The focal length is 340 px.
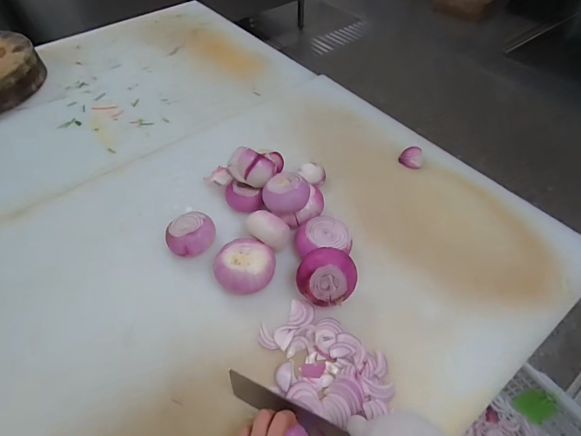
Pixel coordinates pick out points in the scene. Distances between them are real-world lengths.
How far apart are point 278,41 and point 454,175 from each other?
2347mm

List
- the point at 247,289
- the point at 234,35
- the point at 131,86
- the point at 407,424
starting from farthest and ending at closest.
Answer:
the point at 234,35 → the point at 131,86 → the point at 247,289 → the point at 407,424

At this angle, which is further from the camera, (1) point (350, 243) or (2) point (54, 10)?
(2) point (54, 10)

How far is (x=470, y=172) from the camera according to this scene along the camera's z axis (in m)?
0.73

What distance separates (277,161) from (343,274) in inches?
11.78

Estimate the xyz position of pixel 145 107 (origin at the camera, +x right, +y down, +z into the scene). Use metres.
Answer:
(-0.391, -0.299, 0.908)

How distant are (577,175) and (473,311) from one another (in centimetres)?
131.5

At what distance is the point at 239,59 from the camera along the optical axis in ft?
3.33

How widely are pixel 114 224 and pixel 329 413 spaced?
20.15 inches

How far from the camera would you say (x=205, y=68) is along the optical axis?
39.14 inches

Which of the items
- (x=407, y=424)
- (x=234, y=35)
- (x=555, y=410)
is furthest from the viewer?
(x=234, y=35)

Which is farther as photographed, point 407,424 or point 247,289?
point 247,289

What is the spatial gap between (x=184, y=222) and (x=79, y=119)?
0.53 m

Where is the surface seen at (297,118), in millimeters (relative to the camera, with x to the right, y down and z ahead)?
(18, -257, 878)

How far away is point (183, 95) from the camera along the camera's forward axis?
93.0cm

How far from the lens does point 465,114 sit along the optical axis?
1.73m

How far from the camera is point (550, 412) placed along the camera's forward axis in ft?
2.65

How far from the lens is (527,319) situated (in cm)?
54.0

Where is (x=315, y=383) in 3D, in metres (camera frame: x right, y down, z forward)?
(0.035, 0.235, 0.484)

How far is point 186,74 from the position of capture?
3.234 ft

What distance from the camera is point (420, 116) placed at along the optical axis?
190.9 centimetres

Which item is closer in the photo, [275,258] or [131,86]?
[275,258]

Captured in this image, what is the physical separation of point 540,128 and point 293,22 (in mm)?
1880
